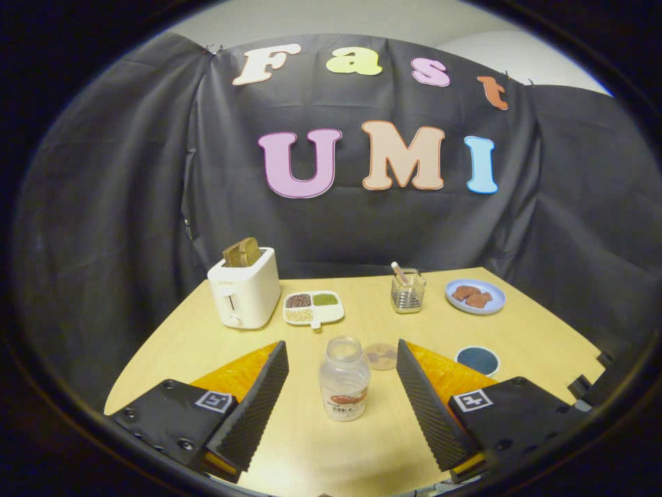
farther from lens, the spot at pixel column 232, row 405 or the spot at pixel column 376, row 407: The spot at pixel column 376, row 407
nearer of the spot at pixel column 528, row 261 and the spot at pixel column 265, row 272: The spot at pixel column 265, row 272
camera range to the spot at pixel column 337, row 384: 20.7 cm
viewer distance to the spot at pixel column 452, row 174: 77.5 cm
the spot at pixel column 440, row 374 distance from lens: 8.7 cm
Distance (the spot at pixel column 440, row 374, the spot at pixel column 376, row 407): 29.1 cm
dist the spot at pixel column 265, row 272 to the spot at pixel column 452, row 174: 80.1 cm
